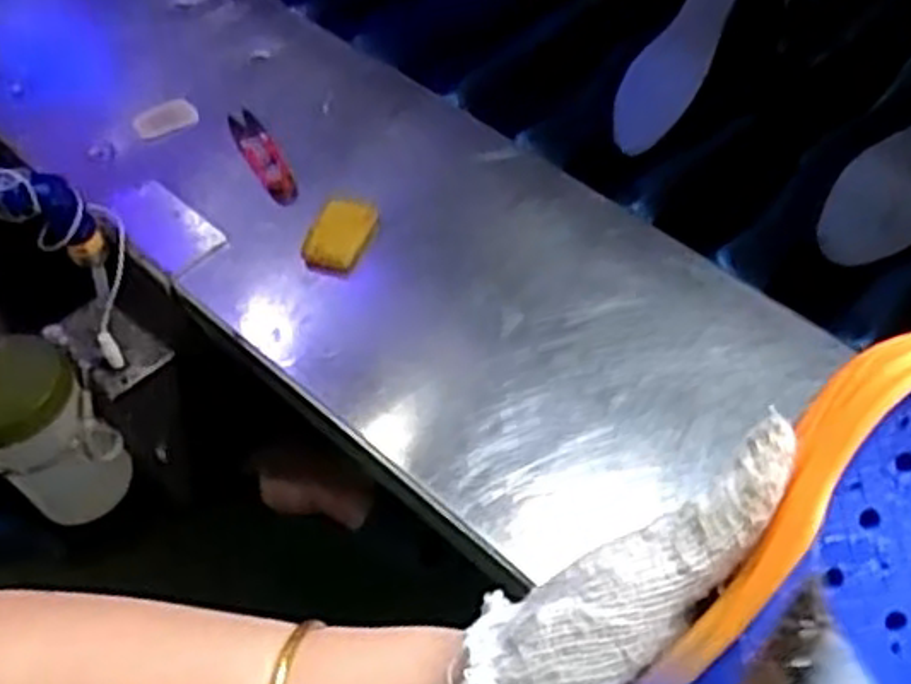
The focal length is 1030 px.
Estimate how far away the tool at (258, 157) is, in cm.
72.9
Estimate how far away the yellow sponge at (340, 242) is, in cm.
66.9
